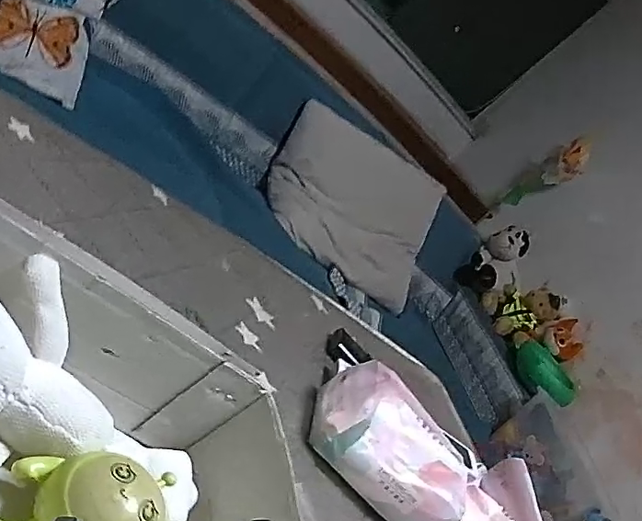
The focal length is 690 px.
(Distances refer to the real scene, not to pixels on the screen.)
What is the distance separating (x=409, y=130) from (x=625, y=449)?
1.38 meters

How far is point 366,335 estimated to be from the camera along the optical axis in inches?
28.68

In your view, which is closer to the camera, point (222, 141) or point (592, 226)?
point (222, 141)

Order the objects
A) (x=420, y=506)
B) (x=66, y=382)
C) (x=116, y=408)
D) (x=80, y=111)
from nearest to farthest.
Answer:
1. (x=66, y=382)
2. (x=116, y=408)
3. (x=420, y=506)
4. (x=80, y=111)

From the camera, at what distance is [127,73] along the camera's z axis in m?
1.72

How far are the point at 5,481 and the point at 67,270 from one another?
0.09m

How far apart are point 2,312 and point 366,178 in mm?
1866

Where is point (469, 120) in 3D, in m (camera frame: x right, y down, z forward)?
(0.707, -0.657, 3.116)

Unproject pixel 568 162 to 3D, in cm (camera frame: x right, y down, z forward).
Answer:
(100.3, -41.3, 261.1)

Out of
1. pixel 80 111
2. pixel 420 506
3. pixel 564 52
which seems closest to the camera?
pixel 420 506

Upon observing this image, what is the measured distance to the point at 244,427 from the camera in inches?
12.21

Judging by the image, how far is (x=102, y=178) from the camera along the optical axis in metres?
0.49

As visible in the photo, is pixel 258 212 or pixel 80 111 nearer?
pixel 80 111

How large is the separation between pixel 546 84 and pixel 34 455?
311.3 centimetres

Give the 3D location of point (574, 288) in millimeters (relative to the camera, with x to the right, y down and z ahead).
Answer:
(958, 73, 2454)

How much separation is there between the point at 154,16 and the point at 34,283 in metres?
1.64

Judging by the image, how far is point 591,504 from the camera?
184.3 cm

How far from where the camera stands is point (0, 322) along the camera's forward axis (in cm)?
22.0

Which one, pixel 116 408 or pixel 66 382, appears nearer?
pixel 66 382

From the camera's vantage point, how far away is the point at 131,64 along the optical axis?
171.5cm

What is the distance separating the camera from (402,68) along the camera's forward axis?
273.5cm

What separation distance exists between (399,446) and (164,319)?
0.786 ft

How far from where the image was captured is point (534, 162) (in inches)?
111.45
